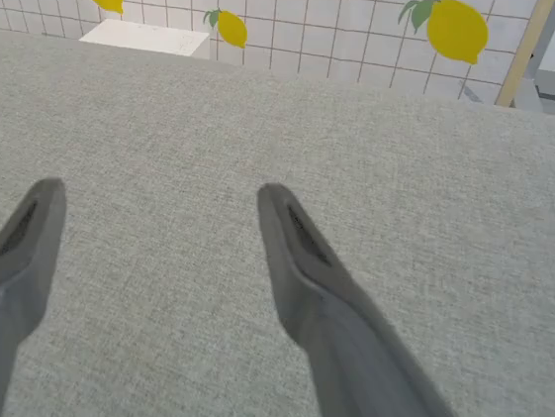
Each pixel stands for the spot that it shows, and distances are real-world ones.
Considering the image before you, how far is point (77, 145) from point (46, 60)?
0.394ft

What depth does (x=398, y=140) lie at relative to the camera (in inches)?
10.58

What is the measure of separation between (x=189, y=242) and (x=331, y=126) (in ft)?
0.372

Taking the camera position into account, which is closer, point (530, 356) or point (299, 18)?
point (530, 356)

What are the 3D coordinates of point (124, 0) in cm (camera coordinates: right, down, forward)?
(-26.6, -37.4, 81.6)

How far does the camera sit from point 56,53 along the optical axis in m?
0.320

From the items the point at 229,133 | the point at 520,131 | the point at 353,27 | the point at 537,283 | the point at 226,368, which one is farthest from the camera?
the point at 353,27

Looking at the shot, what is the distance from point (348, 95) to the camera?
1.011ft

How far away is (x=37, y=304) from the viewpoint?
0.261ft

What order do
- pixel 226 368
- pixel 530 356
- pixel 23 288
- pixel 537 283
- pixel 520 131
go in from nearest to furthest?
pixel 23 288 < pixel 226 368 < pixel 530 356 < pixel 537 283 < pixel 520 131

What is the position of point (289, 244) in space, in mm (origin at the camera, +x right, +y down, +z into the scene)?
(2, 6, 93)

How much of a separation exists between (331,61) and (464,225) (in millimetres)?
633

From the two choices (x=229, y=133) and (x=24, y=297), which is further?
(x=229, y=133)

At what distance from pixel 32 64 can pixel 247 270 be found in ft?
0.739

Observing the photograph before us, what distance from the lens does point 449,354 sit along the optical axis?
17.8 centimetres

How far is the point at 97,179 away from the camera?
0.217 meters

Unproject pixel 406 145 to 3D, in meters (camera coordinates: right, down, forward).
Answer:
(0.062, -0.032, 0.265)

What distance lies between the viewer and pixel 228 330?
0.171m

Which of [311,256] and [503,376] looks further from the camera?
[503,376]

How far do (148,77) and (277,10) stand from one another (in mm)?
531

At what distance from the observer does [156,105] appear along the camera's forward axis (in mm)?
270

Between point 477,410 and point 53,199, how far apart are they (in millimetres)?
137

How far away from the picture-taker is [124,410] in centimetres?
14.7
